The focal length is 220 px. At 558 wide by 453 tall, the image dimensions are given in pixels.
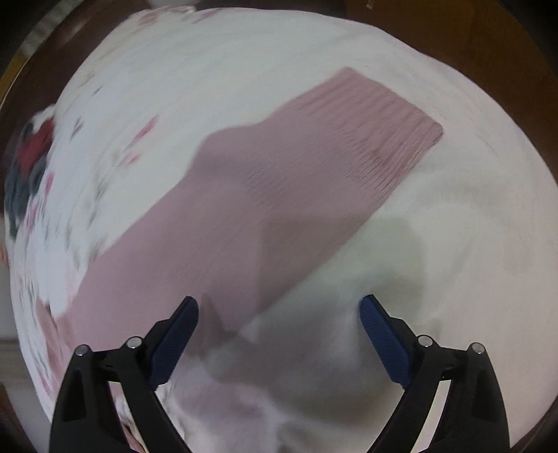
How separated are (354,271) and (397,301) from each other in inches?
1.20

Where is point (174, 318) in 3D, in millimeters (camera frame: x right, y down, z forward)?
(-50, 39, 89)

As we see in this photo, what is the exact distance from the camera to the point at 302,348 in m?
0.109

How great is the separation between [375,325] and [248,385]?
0.086m

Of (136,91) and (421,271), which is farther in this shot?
(136,91)

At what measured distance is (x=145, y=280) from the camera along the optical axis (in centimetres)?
14.2

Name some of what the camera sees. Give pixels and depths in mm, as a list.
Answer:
- ribbed cuff (391, 129): 117 mm
- sleeve (279, 195): 127 mm

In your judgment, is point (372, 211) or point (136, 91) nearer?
point (372, 211)

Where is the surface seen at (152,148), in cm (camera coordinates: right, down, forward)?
(-12.6, -8.8, 17.3)

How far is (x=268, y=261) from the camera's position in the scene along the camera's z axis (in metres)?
0.122

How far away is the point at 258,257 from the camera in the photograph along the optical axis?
0.124 m

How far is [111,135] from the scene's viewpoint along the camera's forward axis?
21.4 centimetres

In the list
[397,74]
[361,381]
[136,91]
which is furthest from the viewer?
[136,91]

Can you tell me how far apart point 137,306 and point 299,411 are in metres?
0.145

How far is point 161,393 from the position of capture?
12.5cm

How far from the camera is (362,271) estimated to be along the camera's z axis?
10.9 centimetres

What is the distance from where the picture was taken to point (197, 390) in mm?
118

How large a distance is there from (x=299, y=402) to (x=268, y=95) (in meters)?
0.222
